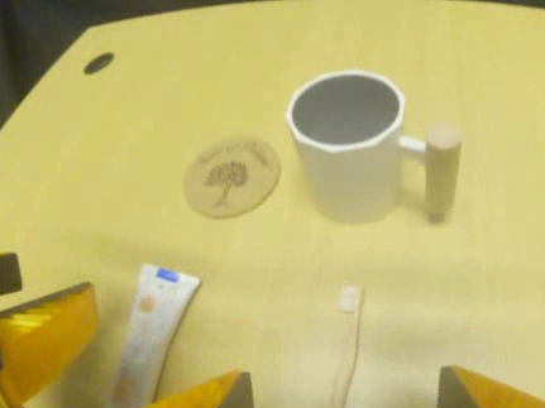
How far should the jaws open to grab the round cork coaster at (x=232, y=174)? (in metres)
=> approx. 0.085 metres
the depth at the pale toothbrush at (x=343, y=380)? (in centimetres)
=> approx. 24.3 centimetres
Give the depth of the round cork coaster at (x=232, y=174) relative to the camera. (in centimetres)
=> approx. 33.7 centimetres
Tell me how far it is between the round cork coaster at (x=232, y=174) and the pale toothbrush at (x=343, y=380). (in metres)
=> approx. 0.205 metres
